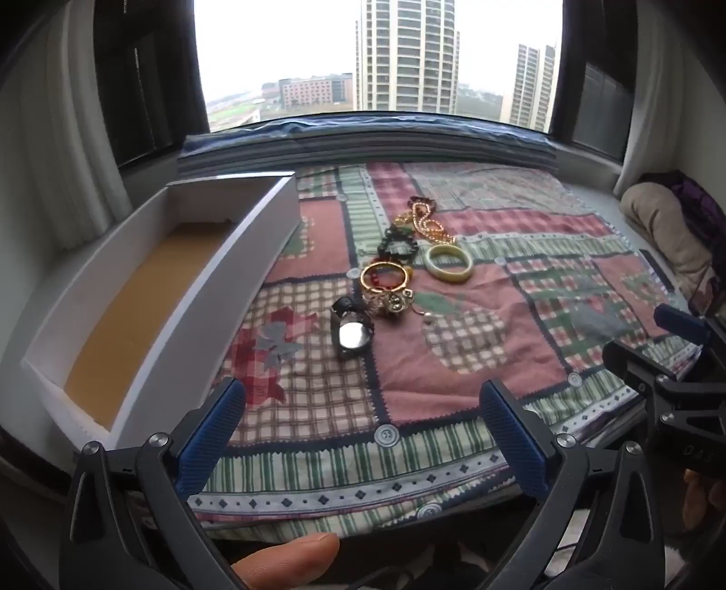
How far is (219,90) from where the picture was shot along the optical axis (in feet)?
2.00

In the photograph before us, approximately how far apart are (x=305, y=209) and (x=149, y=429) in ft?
1.56

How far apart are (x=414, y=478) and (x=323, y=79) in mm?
956

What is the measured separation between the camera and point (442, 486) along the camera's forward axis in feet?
0.68

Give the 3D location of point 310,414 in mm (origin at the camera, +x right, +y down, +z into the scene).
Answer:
(-50, 114, 261)

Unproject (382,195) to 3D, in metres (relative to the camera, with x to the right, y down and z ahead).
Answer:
(0.048, -0.228, 0.578)

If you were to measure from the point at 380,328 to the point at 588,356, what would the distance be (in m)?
0.30

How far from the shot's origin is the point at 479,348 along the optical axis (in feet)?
1.03

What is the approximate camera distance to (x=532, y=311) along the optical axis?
35.0 cm

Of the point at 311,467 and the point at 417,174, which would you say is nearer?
the point at 311,467

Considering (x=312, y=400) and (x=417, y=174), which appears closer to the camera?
(x=312, y=400)

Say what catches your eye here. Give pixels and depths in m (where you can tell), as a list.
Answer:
- long white box (247, 282): 0.349 m
- gold bangle (385, 277)
- pale jade bangle (448, 263)
- black watch (350, 331): 0.329 m
- dark green bead bracelet (398, 242)
- patchwork cloth (453, 376): 0.289 m

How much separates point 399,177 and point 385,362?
49.2 centimetres

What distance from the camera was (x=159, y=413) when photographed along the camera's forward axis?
192 mm

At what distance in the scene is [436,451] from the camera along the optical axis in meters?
0.23

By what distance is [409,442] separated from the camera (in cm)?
23.8

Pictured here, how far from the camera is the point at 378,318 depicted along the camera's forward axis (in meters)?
0.35

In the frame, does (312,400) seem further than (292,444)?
Yes
